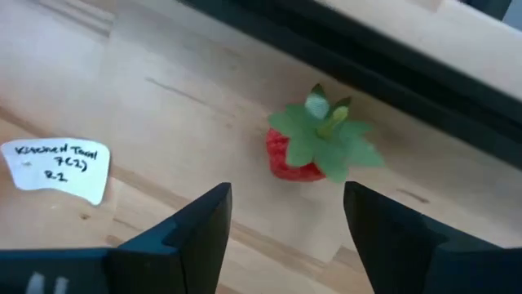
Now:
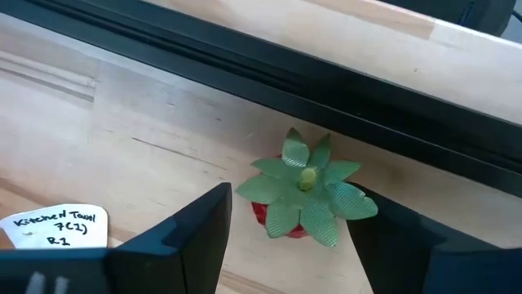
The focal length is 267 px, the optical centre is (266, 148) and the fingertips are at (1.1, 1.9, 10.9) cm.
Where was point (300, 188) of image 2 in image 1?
[317, 134]
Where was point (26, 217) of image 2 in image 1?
[27, 145]
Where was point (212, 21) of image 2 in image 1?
out of view
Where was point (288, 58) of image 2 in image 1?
[312, 8]
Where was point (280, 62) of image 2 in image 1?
[307, 11]
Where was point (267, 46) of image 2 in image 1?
out of view
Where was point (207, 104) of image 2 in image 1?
[228, 48]
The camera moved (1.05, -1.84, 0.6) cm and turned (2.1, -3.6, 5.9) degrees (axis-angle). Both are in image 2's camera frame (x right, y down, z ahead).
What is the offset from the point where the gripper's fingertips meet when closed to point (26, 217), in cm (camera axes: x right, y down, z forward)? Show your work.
Match in image 1: (27, 145)
Lens distortion: small
With the camera's turn undone = (27, 145) rotated by (-2.1, 3.6, -5.9) degrees = (57, 177)
Parallax in y = 177 - 217 = -40 px
Pixels from centre = 177 - 148 = 29 px
Depth = (focal length * move down - pixels from centre * move ahead) / parallax = (267 * (-1.84) - 29 * 0.6) / (-40) = (-491.28 - 17.4) / (-40) = -508.68 / (-40) = 12.7 cm
Right of the camera ~ -11.6 cm
Down from the camera ~ 3.4 cm
From the fingertips = (right, down, depth) - fingertips = (-11.6, 3.4, 12.7) - (1.1, 1.9, 10.9) = (-12.7, 1.5, 1.8) cm
Between the fingers? no
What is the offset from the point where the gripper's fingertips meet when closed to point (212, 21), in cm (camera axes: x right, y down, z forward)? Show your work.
Match in image 1: out of view, so can't triangulate
Estimated depth ~ 10.5 cm
Right of the camera = (x - centre x) * depth / focal length = (212 - 266) * 10.5 / 267 = -2.1 cm
Down from the camera = (y - centre y) * depth / focal length = (21 - 148) * 10.5 / 267 = -5.0 cm
From the fingertips = (right, down, depth) - fingertips = (-2.1, -5.0, 10.5) - (1.1, 1.9, 10.9) = (-3.2, -6.9, -0.4) cm
Between the fingers? no
